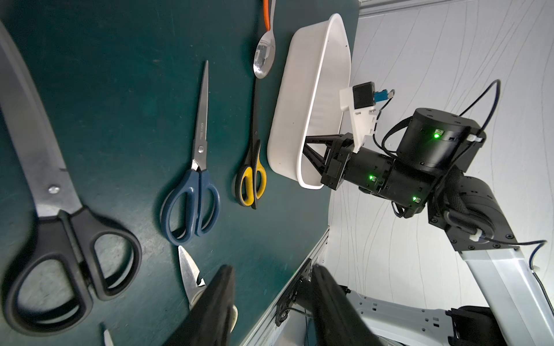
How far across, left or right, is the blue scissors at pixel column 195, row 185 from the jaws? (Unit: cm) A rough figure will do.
About 8 centimeters left, I think.

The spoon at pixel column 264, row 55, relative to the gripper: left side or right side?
That's left.

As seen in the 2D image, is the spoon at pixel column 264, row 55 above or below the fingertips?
In the 2D image, the spoon at pixel column 264, row 55 is above the fingertips.

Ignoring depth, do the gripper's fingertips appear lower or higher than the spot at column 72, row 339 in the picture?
In the picture, the gripper's fingertips appear higher than the spot at column 72, row 339.

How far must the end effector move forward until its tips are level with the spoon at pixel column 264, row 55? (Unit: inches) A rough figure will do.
About 8 inches, forward only.

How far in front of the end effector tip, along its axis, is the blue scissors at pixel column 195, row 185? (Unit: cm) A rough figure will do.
Roughly 10 centimeters ahead of the tips.

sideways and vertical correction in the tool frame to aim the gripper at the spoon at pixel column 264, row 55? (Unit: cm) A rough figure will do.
Shift 1 centimeter left and 10 centimeters up.

